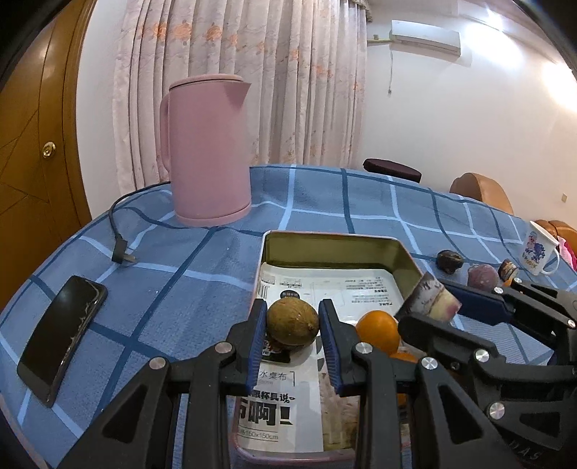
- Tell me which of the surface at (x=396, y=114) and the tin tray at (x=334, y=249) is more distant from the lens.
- The surface at (x=396, y=114).
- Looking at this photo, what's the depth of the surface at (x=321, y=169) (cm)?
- 42.7 cm.
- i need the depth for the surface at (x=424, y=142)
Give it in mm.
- 1988 mm.
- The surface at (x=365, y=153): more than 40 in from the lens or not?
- Yes.
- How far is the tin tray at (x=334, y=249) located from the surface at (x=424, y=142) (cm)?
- 260.1 cm.
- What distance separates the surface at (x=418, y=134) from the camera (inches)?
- 78.0 in.
